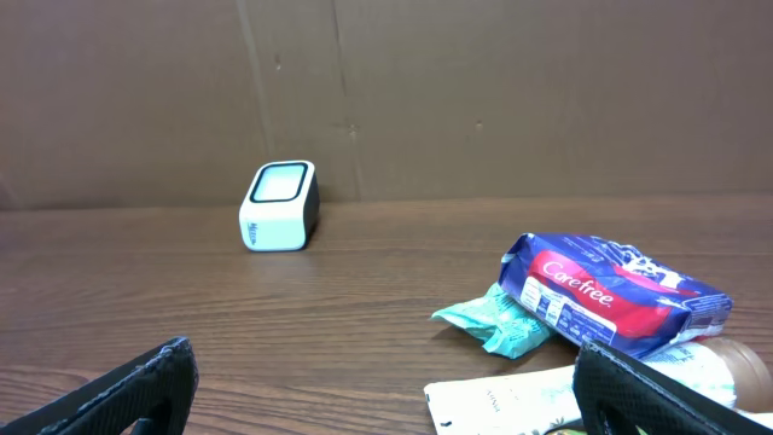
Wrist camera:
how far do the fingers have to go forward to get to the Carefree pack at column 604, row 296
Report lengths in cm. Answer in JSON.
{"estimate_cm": 15.0}
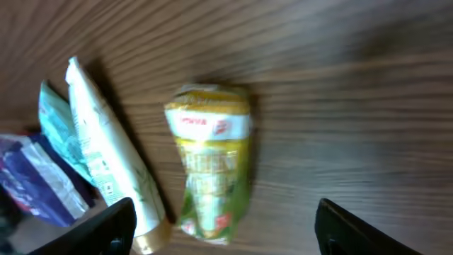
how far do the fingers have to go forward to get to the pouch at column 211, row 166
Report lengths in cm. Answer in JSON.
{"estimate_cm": 6.1}
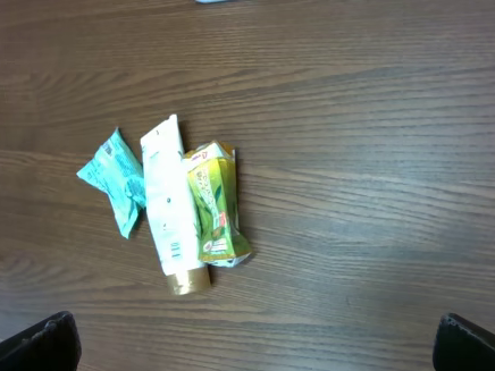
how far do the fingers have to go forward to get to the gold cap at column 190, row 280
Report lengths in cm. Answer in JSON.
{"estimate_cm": 26.1}
